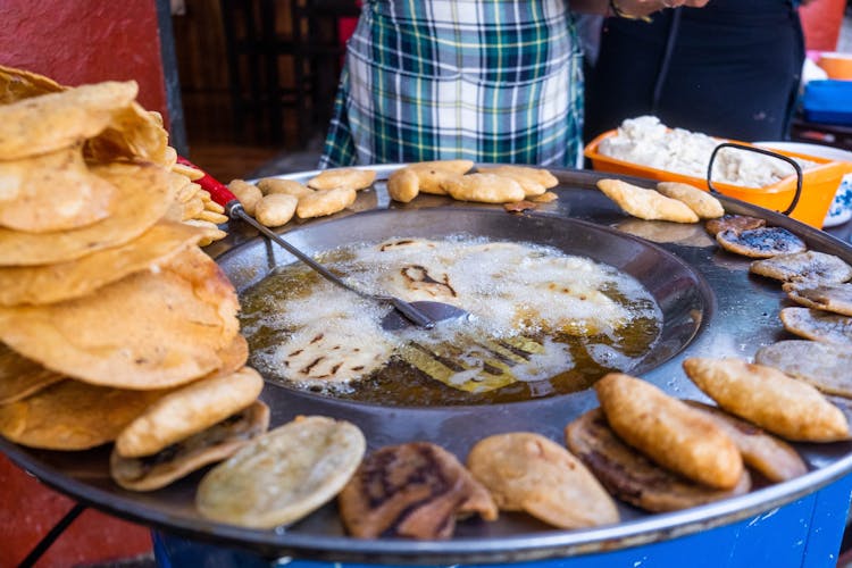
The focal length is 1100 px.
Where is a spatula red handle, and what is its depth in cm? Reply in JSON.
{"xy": [213, 186], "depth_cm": 125.0}
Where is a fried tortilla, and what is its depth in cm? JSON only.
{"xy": [637, 469], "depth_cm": 81.5}
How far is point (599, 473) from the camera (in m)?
0.814
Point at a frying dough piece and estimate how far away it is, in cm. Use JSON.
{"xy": [282, 473], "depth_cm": 79.8}
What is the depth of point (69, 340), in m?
0.813
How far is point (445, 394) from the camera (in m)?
0.998
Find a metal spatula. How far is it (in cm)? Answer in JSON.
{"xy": [399, 306], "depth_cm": 112.9}
